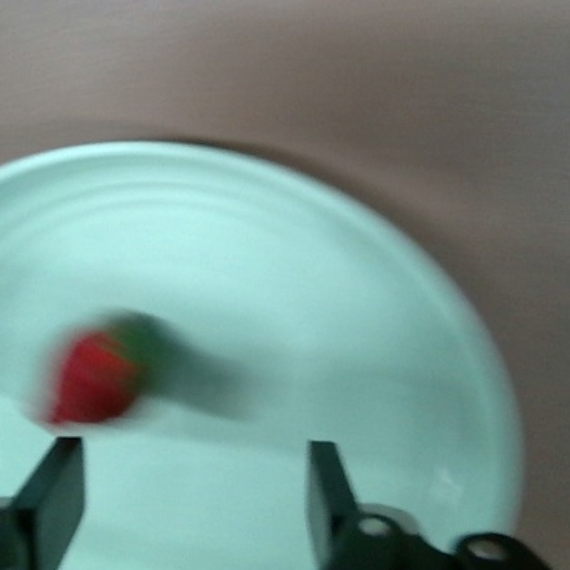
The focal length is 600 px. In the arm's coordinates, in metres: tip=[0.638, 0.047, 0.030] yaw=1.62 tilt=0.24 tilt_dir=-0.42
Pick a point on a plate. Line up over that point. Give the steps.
Plate: pixel (351, 304)
Going straight down, the gripper lands at: (210, 428)
Gap right in the picture: about 0.042 m
Gap up in the picture: about 0.046 m
Picture right, in the arm's axes = (cos(yaw), sin(yaw)) = (cos(1.62), sin(1.62)) = (-0.049, 0.999)
Picture up, in the arm's axes = (-sin(yaw), cos(yaw)) = (-0.999, -0.049)
Move = gap right * picture right + gap up * picture up = 0.042 * (-0.049, 0.999) + 0.046 * (-0.999, -0.049) = (-0.048, 0.040) m
Goal = tip + move = (0.638, 0.047) + (-0.048, 0.040) = (0.590, 0.087) m
Distance to move = sqrt((-0.048)^2 + 0.040^2) = 0.062 m
Lined up to begin with (within 0.02 m)? 0.062 >= 0.02, so no
